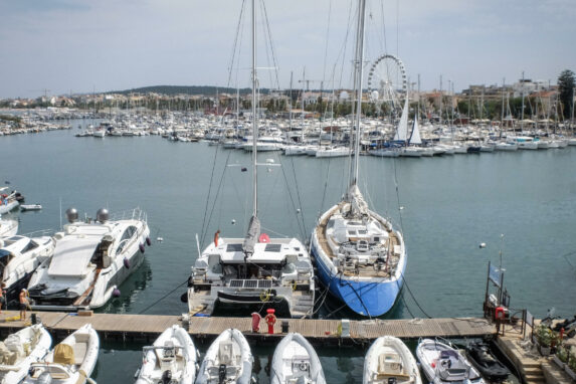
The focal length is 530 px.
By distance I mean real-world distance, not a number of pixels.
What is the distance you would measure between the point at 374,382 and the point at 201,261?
31.5 ft

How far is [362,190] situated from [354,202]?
2787cm

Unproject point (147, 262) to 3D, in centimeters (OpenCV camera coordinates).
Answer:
(-810, 409, 3003)

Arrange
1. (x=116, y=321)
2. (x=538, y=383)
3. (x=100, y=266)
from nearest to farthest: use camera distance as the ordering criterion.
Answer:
(x=538, y=383) → (x=116, y=321) → (x=100, y=266)

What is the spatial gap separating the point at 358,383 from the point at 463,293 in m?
10.8

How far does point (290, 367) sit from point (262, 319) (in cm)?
361

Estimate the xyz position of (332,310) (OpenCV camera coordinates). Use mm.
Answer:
(1877, 5043, 22572)

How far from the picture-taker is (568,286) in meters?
27.1

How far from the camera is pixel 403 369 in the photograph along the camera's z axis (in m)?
15.9

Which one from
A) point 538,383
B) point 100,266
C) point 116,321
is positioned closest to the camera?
point 538,383

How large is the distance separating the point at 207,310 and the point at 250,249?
10.2 ft

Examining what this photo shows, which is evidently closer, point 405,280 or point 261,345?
point 261,345

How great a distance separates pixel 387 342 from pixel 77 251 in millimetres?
13752

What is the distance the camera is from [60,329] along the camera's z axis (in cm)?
1871

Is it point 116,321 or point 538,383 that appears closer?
point 538,383

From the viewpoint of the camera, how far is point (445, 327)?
1924 centimetres

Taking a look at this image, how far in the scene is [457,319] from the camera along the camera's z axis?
20.0 meters

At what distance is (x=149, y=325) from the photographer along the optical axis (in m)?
19.3

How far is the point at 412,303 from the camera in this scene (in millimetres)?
24546

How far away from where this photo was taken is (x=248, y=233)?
74.8ft

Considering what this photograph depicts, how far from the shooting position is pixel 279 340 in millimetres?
18644

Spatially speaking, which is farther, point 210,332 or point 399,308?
point 399,308

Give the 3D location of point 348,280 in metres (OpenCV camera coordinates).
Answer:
(2.42, 3.59, 21.40)
